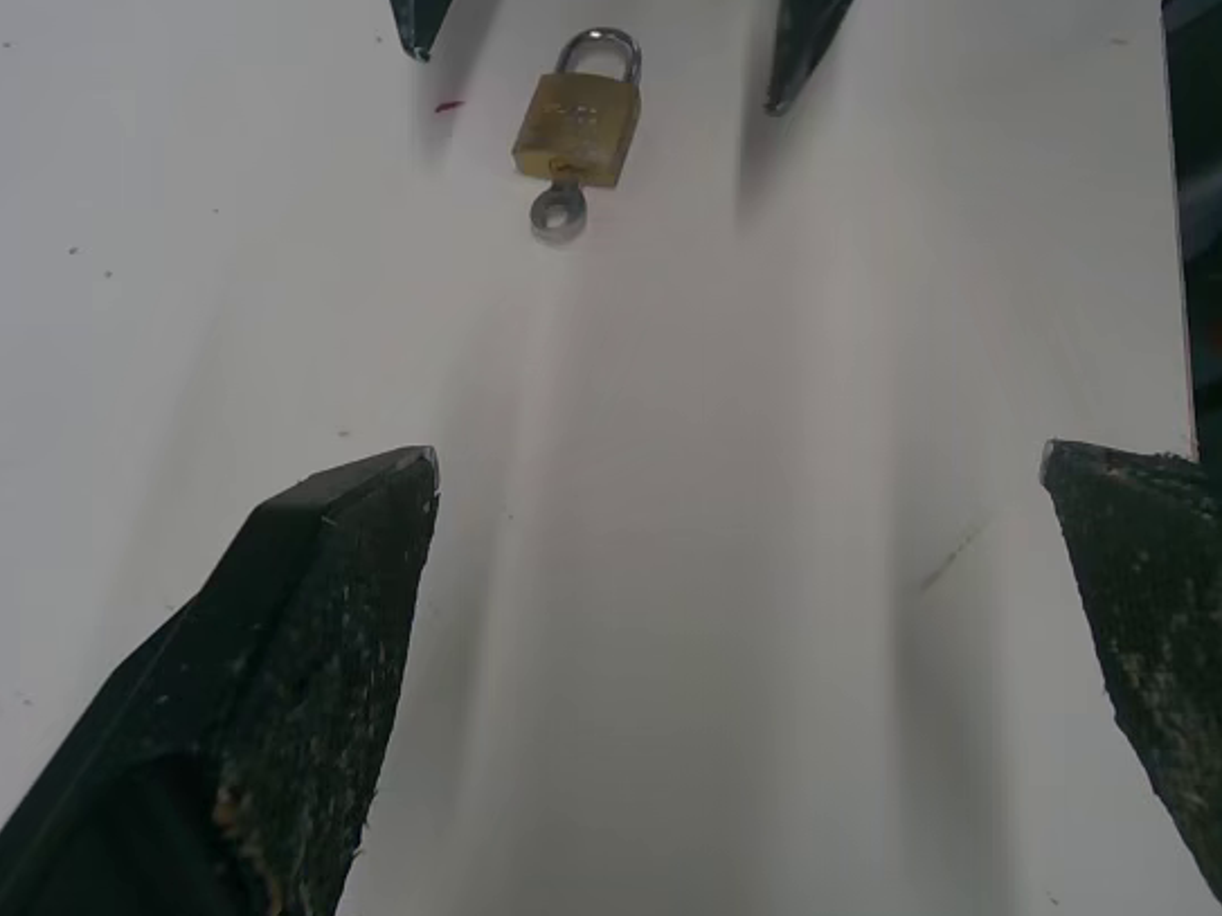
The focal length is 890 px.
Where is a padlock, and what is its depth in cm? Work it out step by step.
Pixel: (581, 120)
Edges: (536, 91), (635, 122)
Span in the image = √((635 − 536)² + (122 − 91)²) = 104 px
True span ≈ 2.4 cm
Distance from the camera = focal length × true span / span in the image = 890 × 2.4 / 104 = 20.5 cm
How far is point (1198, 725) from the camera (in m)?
0.074
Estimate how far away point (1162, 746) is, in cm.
7.9
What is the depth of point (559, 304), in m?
0.188
